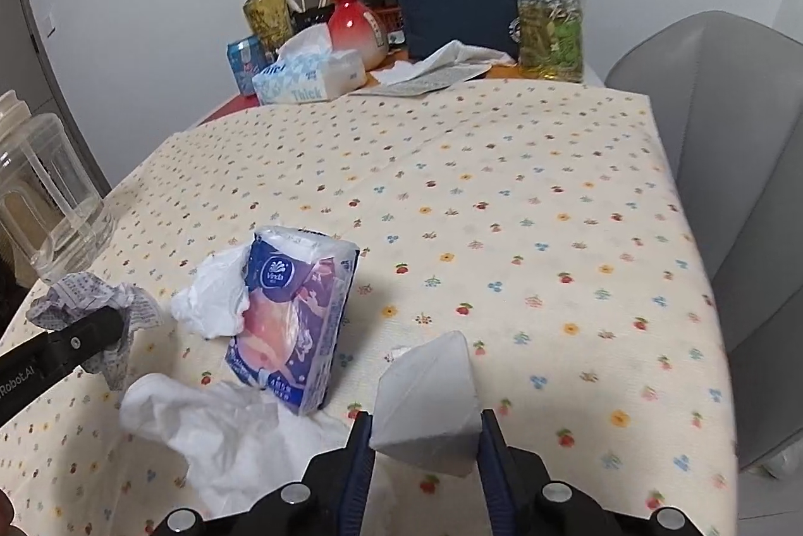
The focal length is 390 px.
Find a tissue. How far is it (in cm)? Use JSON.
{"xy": [427, 413], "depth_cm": 10.9}
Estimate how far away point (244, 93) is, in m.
0.557
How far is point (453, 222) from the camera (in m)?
0.237
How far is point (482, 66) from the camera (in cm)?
44.7
